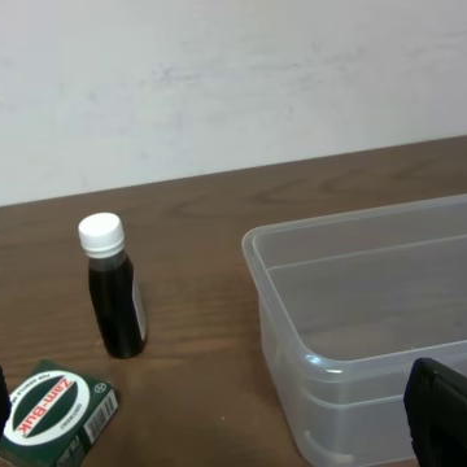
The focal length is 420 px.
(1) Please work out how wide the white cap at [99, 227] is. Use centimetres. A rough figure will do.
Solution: 3 centimetres
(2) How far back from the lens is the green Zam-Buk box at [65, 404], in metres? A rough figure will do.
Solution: 0.28 metres
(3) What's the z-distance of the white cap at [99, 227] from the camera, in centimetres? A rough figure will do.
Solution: 30 centimetres
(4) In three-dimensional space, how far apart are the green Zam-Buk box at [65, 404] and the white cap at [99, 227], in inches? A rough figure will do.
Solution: 5 inches
